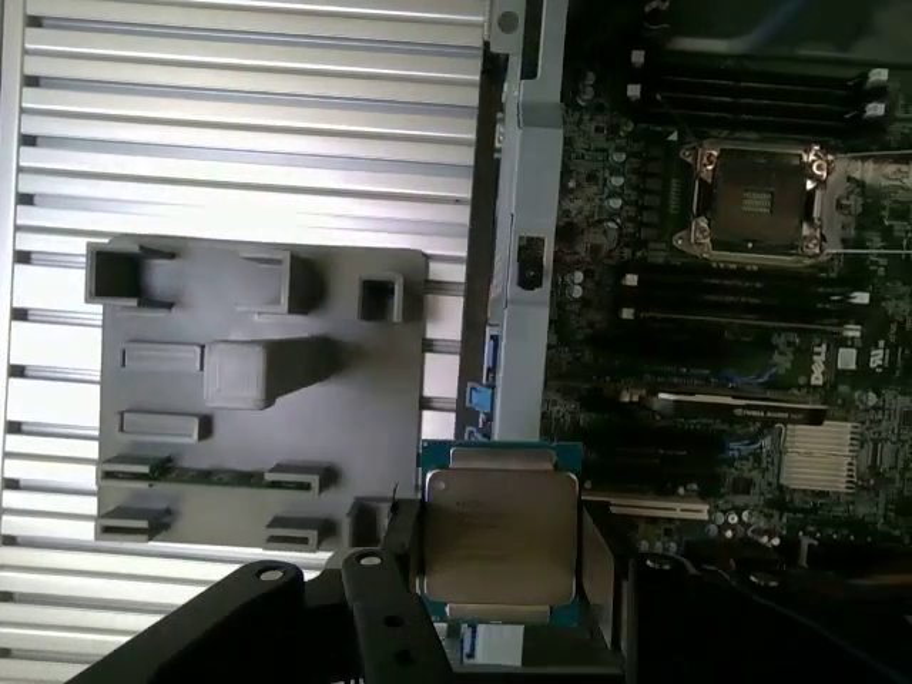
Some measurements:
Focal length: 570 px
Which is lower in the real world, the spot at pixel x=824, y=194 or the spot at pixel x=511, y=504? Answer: spot at pixel x=824, y=194
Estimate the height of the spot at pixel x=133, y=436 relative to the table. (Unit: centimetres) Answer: 1.7
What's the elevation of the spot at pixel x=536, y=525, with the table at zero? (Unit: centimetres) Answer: 22.5
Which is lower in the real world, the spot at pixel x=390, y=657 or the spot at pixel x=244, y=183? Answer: spot at pixel x=244, y=183
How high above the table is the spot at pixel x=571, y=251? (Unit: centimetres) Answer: 1.7
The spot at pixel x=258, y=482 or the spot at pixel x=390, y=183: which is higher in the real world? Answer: spot at pixel x=258, y=482
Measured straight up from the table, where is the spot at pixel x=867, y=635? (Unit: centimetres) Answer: 29.1
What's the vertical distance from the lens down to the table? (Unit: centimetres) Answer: 38.0
